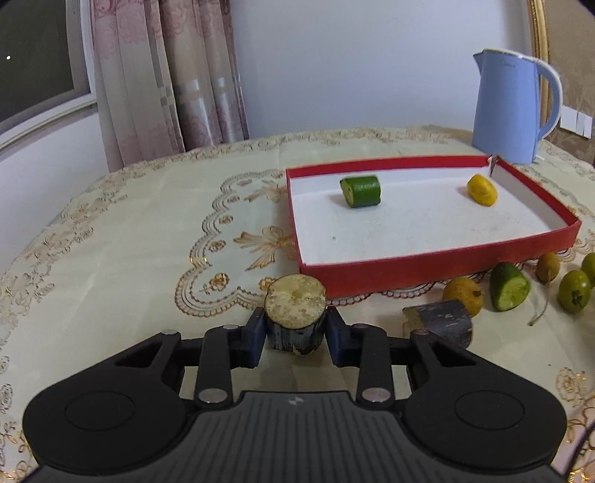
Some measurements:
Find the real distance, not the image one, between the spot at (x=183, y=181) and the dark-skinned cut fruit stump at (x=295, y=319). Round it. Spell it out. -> fifteen inches
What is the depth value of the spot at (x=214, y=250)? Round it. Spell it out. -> ten inches
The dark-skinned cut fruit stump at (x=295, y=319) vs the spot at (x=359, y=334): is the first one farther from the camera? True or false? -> true
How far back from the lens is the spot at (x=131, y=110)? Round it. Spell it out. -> twenty-six inches
